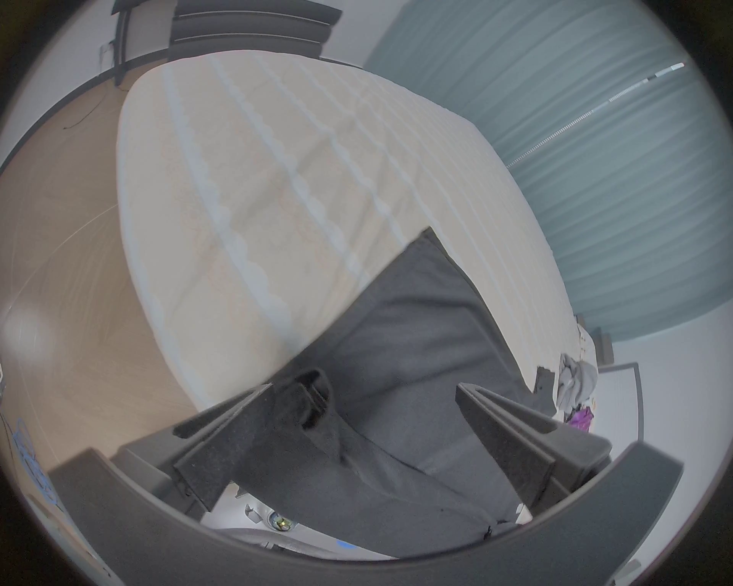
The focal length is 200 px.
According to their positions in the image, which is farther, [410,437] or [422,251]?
[422,251]

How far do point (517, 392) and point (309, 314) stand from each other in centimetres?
34.7

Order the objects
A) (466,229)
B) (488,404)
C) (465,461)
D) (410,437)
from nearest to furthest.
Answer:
(488,404)
(410,437)
(465,461)
(466,229)

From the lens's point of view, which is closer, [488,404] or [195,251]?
[488,404]

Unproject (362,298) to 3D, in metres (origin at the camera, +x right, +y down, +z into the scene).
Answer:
(-0.002, 0.005, 0.167)

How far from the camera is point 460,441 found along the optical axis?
0.177m

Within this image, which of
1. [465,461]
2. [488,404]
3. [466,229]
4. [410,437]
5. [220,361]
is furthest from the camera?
[466,229]

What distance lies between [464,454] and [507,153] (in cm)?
163.3

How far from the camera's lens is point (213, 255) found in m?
0.118

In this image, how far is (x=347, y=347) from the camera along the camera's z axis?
14.7cm

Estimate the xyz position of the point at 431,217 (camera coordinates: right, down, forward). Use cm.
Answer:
(9.2, -10.4, 25.6)

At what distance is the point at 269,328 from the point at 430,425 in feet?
0.553

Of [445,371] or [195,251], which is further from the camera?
[445,371]

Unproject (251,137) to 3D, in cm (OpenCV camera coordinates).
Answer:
(-11.4, -15.5, 15.0)

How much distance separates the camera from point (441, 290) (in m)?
0.211

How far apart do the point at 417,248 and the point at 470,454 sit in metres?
0.255

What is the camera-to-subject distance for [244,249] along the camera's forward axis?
0.130 metres

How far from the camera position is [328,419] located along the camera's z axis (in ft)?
0.405

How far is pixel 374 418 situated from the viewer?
0.461 ft

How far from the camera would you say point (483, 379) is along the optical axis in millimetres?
218

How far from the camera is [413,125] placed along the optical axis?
13.52 inches

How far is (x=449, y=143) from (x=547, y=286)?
58.3 centimetres

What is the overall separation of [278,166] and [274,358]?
0.167 m
